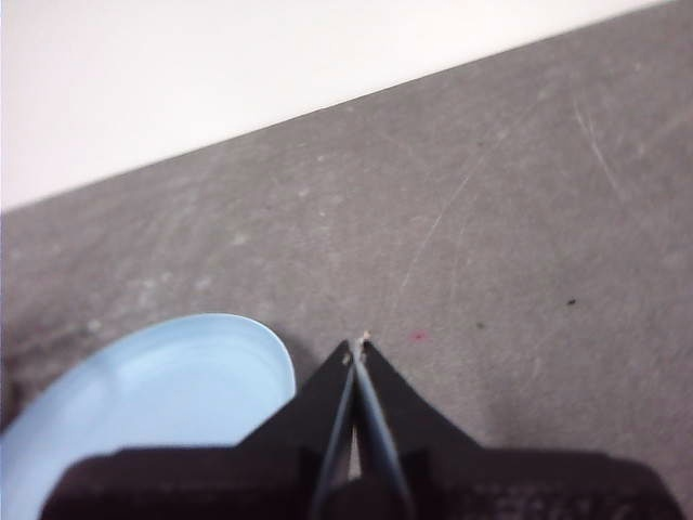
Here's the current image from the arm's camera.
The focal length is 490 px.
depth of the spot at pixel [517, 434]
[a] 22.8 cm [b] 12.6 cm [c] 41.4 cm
a

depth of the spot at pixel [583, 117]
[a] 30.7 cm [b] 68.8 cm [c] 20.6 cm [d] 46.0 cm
d

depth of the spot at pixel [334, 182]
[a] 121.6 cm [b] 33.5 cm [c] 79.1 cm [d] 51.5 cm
d

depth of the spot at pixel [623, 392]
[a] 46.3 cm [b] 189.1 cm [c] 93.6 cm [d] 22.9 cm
d

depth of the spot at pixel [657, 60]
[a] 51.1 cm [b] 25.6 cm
a

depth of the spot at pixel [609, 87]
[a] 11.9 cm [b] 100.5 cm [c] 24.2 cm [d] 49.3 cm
d

